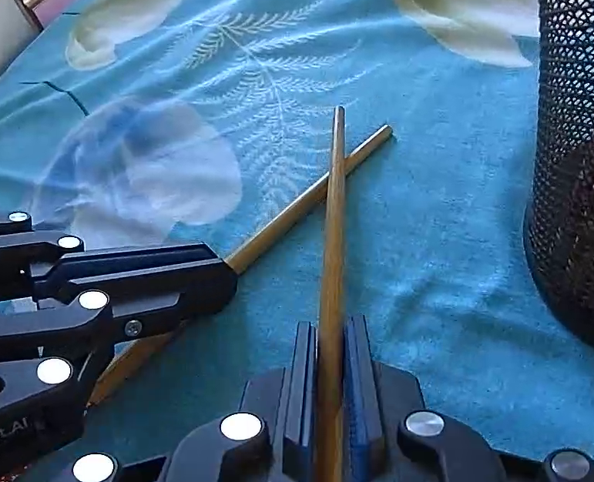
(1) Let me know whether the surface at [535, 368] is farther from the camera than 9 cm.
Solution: Yes.
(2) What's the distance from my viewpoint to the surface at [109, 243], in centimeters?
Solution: Roughly 19 cm.
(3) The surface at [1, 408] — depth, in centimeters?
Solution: I'd estimate 7 cm.
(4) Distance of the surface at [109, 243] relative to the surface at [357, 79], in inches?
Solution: It's about 5 in.
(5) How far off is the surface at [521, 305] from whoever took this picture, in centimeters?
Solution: The camera is 12 cm from the surface at [521, 305].
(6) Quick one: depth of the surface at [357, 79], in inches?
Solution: Roughly 8 in from the viewpoint.
